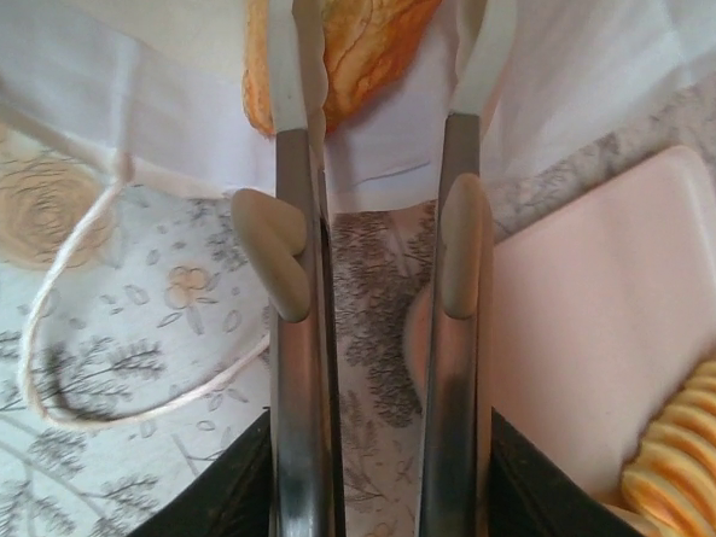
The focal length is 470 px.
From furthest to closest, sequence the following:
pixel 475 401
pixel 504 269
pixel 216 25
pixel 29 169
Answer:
1. pixel 504 269
2. pixel 216 25
3. pixel 29 169
4. pixel 475 401

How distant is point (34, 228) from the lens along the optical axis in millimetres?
161

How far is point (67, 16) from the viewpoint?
166 mm

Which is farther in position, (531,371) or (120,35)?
(531,371)

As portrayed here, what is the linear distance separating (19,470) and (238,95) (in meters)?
0.15

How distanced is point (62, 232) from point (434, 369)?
14.6 centimetres

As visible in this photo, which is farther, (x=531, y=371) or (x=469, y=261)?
(x=531, y=371)

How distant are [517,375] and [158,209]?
194mm

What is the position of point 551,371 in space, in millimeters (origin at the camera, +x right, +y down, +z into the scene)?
(110, 58, 263)

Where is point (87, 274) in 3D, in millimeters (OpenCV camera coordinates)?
(-96, 2, 167)

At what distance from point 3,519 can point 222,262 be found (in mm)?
110

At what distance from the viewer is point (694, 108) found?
337 millimetres

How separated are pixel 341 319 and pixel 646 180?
235mm

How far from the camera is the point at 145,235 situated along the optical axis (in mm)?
176

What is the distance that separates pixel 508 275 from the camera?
0.819 ft

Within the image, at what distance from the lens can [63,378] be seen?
163 millimetres

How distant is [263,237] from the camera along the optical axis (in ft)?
0.25

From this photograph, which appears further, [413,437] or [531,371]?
[531,371]

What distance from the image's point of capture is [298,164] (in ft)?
0.31

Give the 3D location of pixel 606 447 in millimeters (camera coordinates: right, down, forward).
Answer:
(153, 110, 282)

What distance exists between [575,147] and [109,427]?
0.28 m

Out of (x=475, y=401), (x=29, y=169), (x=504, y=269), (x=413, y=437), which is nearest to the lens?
(x=475, y=401)

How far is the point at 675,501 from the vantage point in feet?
0.85
